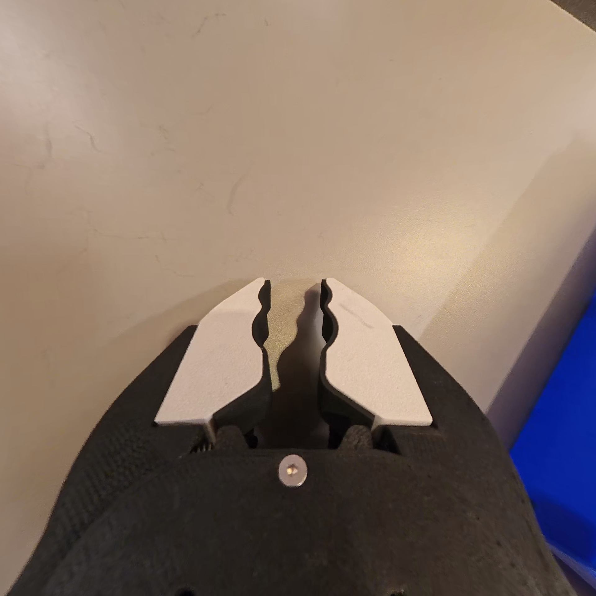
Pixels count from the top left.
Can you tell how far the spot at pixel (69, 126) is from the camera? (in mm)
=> The distance from the camera to the spot at pixel (69, 126) comes out to 154 millimeters.
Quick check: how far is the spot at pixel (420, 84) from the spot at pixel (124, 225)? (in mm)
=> Measured in 3D, the distance from the spot at pixel (420, 84) to the spot at pixel (124, 225) is 236 millimeters.
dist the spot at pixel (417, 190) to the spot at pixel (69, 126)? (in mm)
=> A straight line from the spot at pixel (417, 190) to the spot at pixel (69, 126) would be 227 millimeters long.
